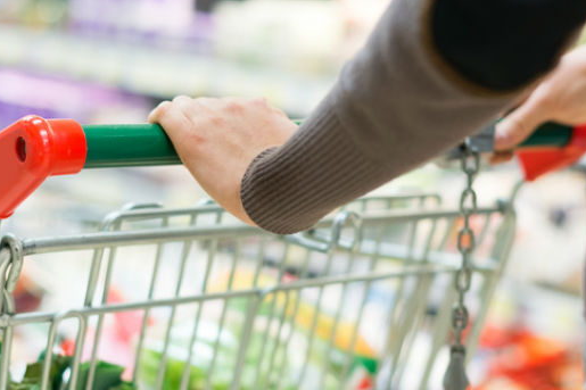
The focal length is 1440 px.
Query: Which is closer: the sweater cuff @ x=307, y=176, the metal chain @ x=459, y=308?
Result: The sweater cuff.
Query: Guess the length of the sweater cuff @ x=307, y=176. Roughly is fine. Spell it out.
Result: Nine centimetres.
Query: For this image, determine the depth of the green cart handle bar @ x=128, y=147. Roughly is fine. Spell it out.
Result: One hundred twelve centimetres.
